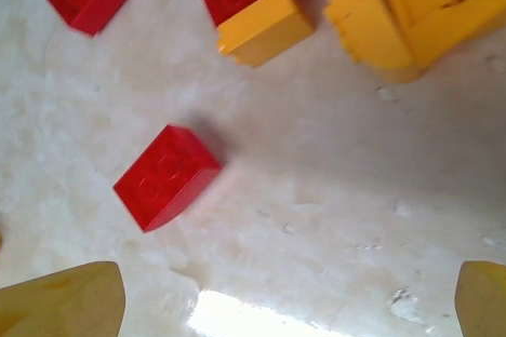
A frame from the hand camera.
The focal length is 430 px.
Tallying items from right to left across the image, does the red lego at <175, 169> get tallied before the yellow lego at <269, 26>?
no
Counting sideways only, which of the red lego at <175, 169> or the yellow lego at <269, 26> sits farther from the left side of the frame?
the yellow lego
